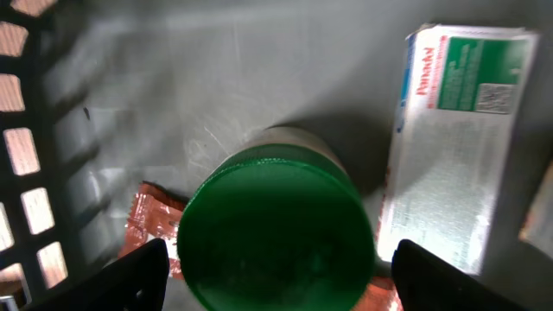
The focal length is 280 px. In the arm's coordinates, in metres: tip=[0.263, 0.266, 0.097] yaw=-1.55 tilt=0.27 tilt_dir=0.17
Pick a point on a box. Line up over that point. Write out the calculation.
Box: pixel (469, 61)
Going straight down, the gripper lands at: (275, 255)
Error right in the image ≈ 0.089 m
Error up in the image ≈ 0.072 m
Image right, in the arm's axes = (cos(yaw), sin(yaw)) = (cos(-1.55), sin(-1.55)) = (0.021, -1.000)
Image up, in the arm's axes = (-sin(yaw), cos(yaw)) = (1.000, 0.021)
Move = error right * image right + error up * image up = 0.089 * (0.021, -1.000) + 0.072 * (1.000, 0.021) = (0.074, -0.087) m
Target = tip + move = (0.263, 0.266) + (0.074, -0.087) = (0.337, 0.179) m
Length of the move = sqrt(0.074^2 + (-0.087)^2) = 0.114 m
Lined up before moving (within 0.02 m)? 0.114 >= 0.02, so no
